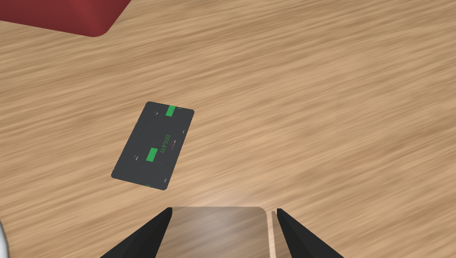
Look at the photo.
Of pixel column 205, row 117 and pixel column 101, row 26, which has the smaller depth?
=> pixel column 205, row 117
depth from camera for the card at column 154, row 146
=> 8.5 inches
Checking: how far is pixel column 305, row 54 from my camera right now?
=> 10.7 inches
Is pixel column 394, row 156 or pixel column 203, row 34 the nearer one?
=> pixel column 394, row 156
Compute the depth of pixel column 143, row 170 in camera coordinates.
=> 8.1 inches
